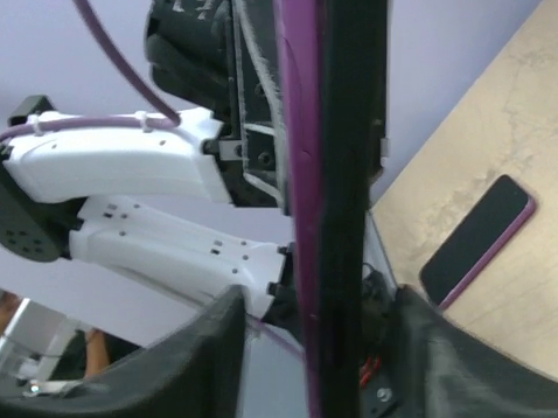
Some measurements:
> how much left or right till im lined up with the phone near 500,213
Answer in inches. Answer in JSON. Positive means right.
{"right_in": 6.8}
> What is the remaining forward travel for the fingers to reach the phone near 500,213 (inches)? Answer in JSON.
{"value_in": 9.9}
